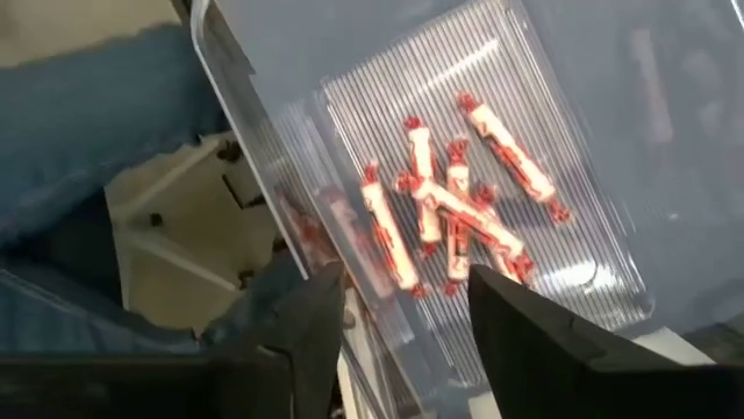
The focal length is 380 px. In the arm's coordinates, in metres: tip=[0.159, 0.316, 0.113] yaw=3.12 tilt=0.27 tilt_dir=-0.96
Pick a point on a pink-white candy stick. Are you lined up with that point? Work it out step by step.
Pink-white candy stick: at (416, 129)
Where the gripper would land: (424, 217)
Gap right in the picture ~ -0.005 m
Gap up in the picture ~ 0.048 m
Picture right, in the arm's axes = (cos(yaw), sin(yaw)) = (cos(3.12), sin(3.12)) = (-1.000, 0.022)
Picture up, in the arm's axes = (-sin(yaw), cos(yaw)) = (-0.022, -1.000)
Move = gap right * picture right + gap up * picture up = -0.005 * (-1.000, 0.022) + 0.048 * (-0.022, -1.000) = (0.004, -0.048) m
Target = tip + move = (0.159, 0.316) + (0.004, -0.048) = (0.163, 0.268) m
Length of the move = sqrt(0.004**2 + (-0.048)**2) = 0.048 m
Lined up (within 0.02 m)? 0.048 >= 0.02, so no
